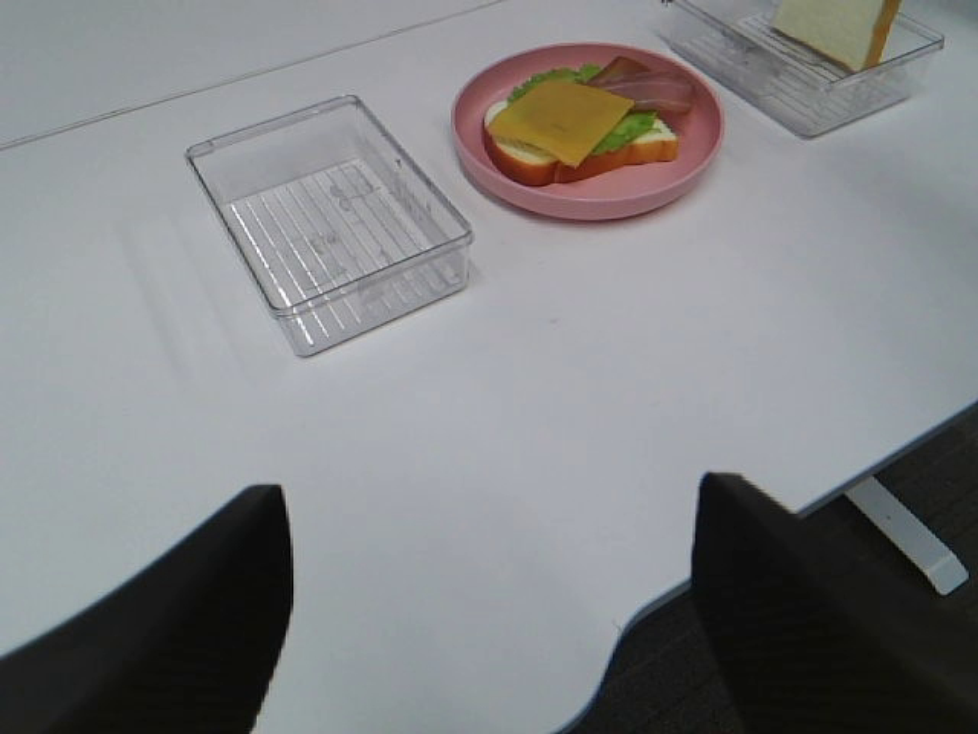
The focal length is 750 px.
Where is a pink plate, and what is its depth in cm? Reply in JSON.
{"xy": [633, 190], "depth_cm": 56.3}
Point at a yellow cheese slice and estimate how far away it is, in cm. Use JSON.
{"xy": [561, 118], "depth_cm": 57.7}
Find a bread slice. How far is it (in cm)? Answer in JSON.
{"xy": [844, 29], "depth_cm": 64.8}
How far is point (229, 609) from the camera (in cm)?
9.5
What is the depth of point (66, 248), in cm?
54.2
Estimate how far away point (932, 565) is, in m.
1.06
